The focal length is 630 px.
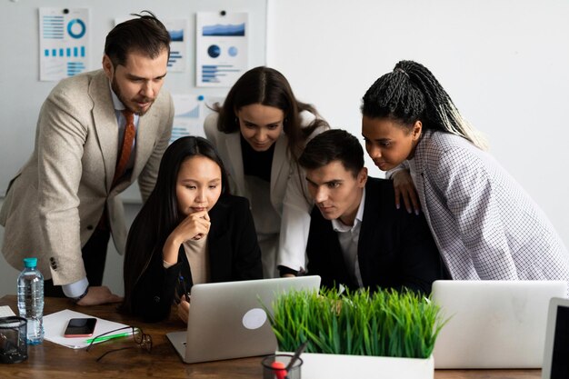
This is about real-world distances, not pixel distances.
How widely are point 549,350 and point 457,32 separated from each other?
2010mm

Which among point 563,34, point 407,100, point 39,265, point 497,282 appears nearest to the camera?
point 497,282

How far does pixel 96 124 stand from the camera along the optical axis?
2.20 meters

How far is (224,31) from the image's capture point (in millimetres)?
2941

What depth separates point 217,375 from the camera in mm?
1497

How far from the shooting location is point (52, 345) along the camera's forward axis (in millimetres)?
1667

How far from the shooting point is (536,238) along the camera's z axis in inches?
79.4

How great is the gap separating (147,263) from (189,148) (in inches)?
16.3

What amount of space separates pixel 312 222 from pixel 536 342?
0.98 m

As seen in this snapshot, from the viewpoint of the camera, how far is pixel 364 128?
6.72ft

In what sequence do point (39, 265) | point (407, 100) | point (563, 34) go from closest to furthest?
point (407, 100) → point (39, 265) → point (563, 34)

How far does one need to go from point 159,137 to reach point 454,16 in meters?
1.51

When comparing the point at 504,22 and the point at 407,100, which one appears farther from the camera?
the point at 504,22

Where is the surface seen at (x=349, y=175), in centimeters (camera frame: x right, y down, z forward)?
(22, -5, 218)

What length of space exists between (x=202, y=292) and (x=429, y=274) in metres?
0.92

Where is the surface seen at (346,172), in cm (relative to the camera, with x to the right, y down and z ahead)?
(21, -6, 217)

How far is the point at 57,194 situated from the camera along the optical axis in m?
2.09

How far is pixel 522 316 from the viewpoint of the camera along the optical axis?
1.50m

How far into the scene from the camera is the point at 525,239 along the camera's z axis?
2.02 m

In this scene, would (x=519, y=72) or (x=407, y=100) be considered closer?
(x=407, y=100)

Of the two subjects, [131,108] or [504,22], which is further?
[504,22]

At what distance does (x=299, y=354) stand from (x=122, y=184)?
1.39m

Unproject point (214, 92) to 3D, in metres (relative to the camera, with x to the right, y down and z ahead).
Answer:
(-0.33, -0.46, 2.99)
